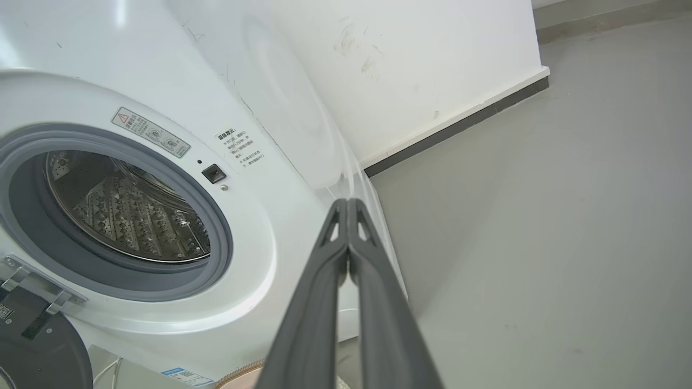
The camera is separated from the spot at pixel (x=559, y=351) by 41 cm.
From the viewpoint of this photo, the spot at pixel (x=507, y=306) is 49 cm away.
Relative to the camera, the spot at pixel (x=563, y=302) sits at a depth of 45 cm.
